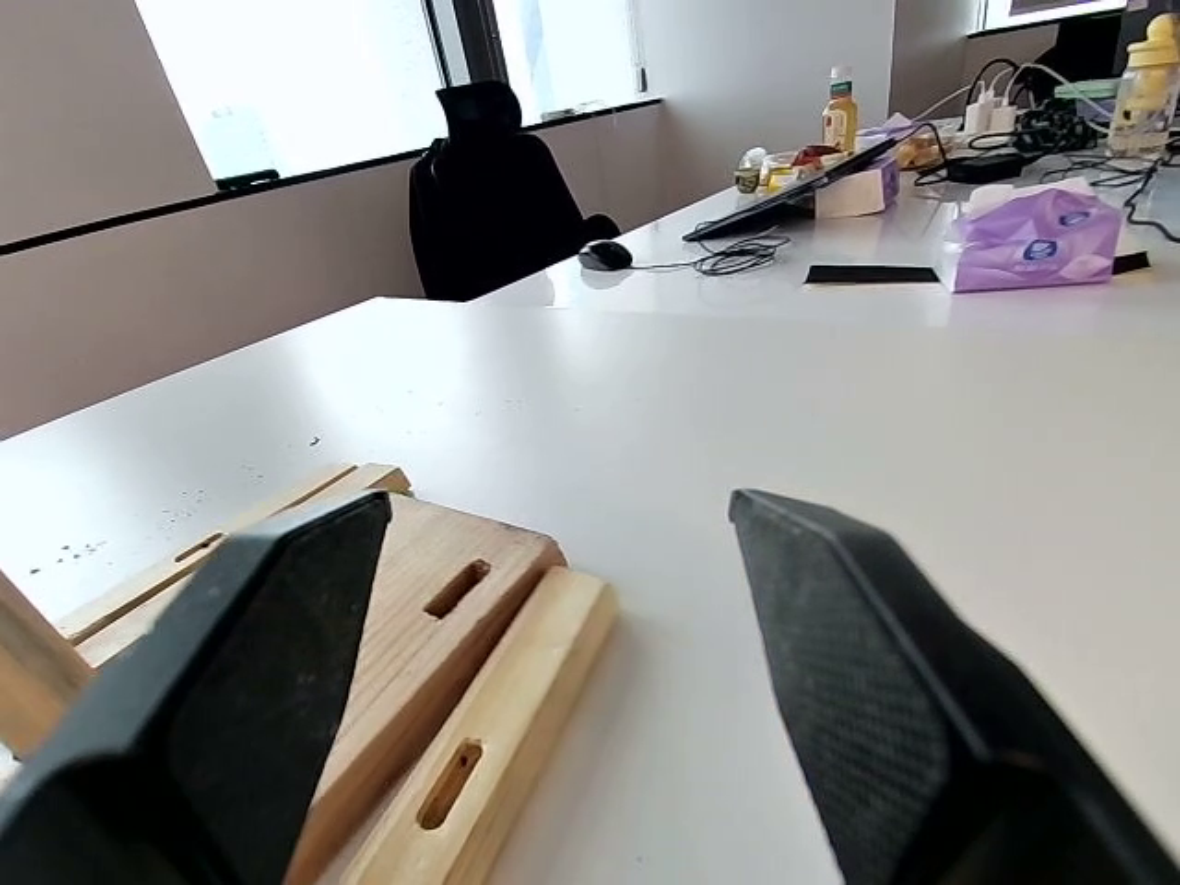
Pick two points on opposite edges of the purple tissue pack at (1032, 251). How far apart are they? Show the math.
Real size ≈ 7.8 cm
Opposite edges: (1028, 195), (1035, 285)
Size in pixels = √((1035 - 1028)² + (285 - 195)²) = 90 px
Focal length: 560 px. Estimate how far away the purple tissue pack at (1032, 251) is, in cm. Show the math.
Distance from the camera = focal length · real size / size in pixels = 560 · 7.8 / 90 = 48.5 cm
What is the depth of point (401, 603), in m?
0.268
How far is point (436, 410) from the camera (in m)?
0.528
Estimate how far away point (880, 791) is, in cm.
6.2
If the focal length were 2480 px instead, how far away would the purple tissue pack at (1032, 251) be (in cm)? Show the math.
Distance from the camera = focal length · real size / size in pixels = 2480 · 7.8 / 90 = 214.9 cm
